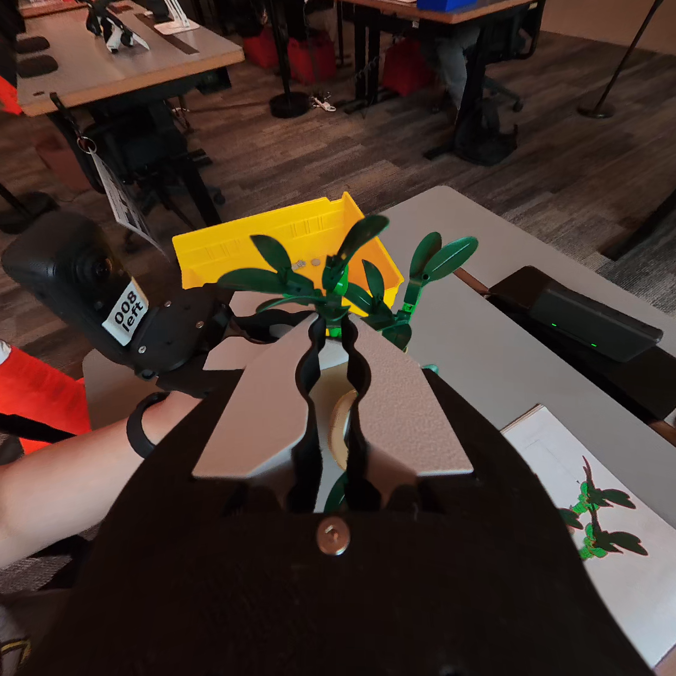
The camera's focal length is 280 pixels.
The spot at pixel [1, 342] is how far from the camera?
81.3 cm
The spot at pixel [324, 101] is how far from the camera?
262.3 cm
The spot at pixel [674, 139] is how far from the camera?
194.0 cm
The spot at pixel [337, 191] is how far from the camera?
190.0 cm
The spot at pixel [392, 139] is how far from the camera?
223.1 cm
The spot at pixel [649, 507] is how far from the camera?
28.6 cm
